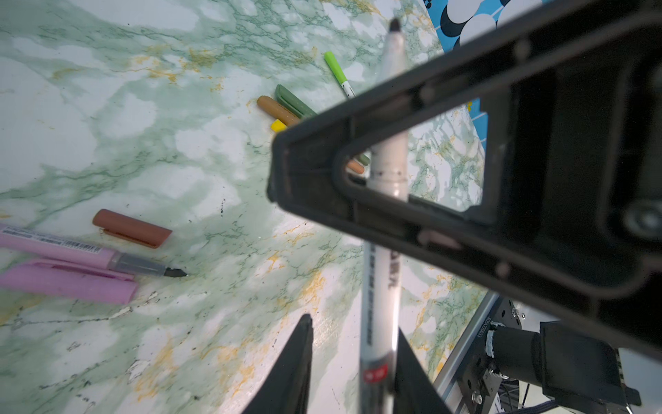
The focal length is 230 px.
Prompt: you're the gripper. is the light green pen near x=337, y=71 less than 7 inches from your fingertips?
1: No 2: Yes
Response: 1

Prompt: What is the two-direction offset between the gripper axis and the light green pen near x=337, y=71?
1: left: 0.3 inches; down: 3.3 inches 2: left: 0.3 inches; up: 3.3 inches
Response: 2

